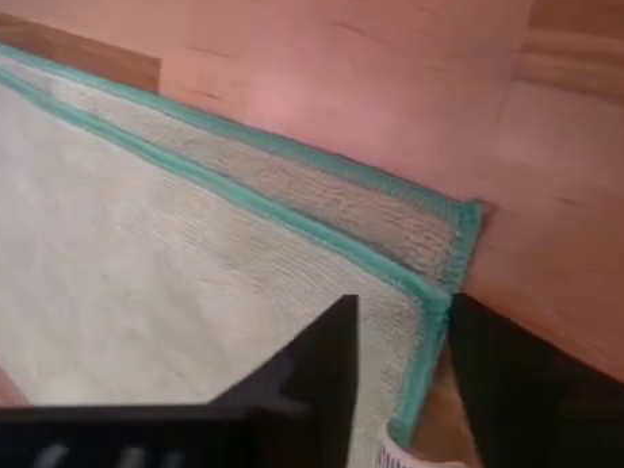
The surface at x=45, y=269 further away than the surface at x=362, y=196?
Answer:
Yes
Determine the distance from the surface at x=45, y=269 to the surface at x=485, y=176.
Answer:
About 27.3 cm
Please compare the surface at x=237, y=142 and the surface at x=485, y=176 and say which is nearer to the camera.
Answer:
The surface at x=485, y=176
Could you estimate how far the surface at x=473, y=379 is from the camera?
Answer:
About 8.5 cm
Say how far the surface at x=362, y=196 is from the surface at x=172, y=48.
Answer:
About 10.4 cm
